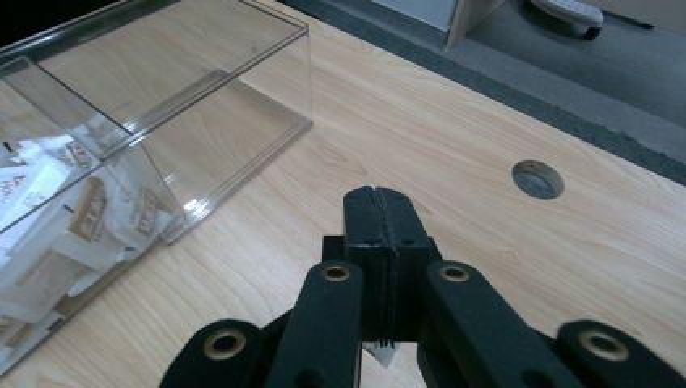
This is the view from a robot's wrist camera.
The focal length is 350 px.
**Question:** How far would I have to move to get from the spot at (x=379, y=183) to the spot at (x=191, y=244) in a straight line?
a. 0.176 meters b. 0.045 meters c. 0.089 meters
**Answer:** a

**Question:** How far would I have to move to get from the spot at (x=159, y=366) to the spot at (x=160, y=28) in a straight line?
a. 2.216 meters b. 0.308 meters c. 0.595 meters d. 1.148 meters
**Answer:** b

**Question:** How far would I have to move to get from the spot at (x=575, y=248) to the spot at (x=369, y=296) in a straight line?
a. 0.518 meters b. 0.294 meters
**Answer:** b

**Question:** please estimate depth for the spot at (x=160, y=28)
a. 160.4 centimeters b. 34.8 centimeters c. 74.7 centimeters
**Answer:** b

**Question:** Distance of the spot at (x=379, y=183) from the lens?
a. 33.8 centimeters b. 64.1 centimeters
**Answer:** a

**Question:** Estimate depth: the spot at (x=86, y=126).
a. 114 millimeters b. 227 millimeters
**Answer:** b

